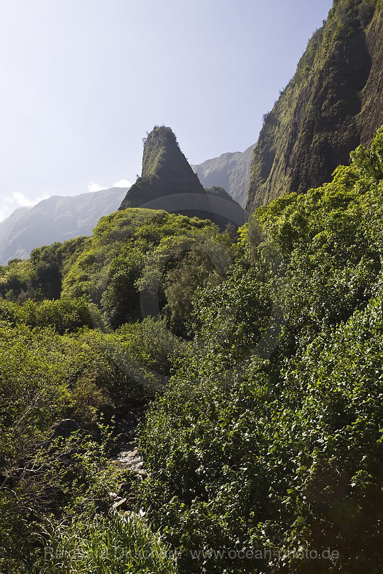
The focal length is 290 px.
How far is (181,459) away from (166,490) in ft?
3.02

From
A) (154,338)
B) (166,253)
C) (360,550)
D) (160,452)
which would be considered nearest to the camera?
(360,550)

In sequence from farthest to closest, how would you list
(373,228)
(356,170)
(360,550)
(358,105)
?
(358,105)
(356,170)
(373,228)
(360,550)

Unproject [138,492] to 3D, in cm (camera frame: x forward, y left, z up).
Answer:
(902, 166, -637)

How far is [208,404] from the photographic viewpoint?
879 centimetres

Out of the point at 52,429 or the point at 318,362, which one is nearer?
the point at 318,362

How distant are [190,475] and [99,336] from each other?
16.5 metres

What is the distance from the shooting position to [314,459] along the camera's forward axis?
4.72 m

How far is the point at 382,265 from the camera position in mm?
8750

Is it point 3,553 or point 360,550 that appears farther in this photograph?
point 3,553

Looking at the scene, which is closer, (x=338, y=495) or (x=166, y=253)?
(x=338, y=495)

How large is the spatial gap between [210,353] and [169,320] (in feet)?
48.7

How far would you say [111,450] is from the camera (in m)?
14.8

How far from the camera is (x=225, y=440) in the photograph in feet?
23.5

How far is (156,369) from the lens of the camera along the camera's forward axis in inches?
782

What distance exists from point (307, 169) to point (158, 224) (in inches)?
1544

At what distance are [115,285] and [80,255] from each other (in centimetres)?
2523

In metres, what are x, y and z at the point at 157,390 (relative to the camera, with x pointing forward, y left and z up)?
(18.56, 2.19, -6.60)

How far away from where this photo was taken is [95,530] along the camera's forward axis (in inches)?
290

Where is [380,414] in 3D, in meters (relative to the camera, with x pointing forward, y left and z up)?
(4.88, -3.17, -2.15)

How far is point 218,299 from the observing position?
13539mm

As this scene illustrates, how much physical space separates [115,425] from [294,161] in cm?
8130

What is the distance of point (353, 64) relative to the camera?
57.7 metres
